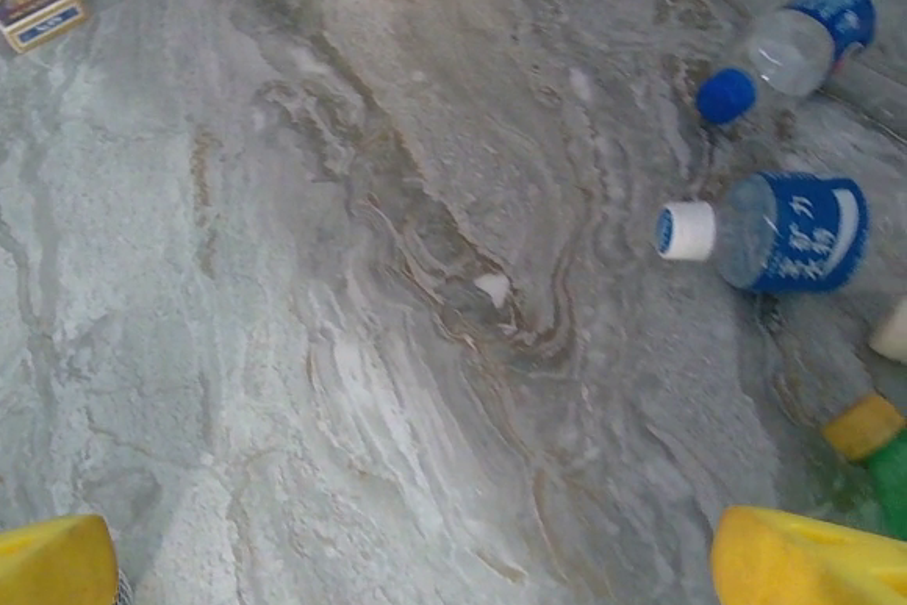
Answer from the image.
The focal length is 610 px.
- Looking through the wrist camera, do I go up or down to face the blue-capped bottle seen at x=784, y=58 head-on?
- up
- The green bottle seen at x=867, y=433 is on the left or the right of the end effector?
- right
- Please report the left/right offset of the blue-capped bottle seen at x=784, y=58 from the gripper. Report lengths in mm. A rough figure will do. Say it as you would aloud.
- two hundred thirty-five millimetres to the right
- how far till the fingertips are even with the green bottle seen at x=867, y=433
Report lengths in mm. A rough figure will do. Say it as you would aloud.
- one hundred forty-six millimetres
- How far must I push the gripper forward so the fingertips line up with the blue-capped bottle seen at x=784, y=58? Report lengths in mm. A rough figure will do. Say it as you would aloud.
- three hundred thirty-eight millimetres
